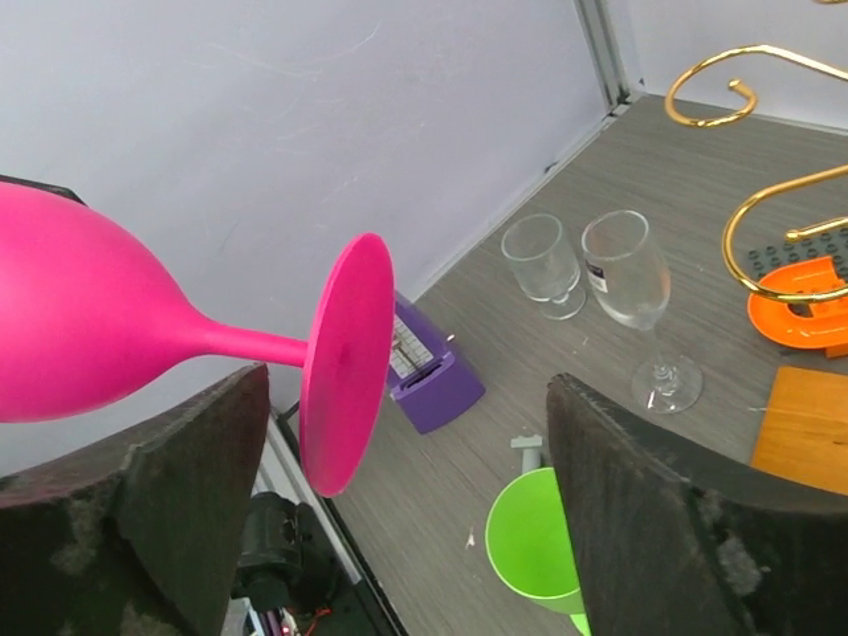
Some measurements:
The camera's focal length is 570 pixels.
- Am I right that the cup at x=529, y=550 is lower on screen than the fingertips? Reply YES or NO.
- YES.
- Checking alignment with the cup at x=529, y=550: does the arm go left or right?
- For alignment with the cup at x=529, y=550, the direction of travel is right.
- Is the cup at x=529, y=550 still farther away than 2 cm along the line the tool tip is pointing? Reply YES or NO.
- YES.
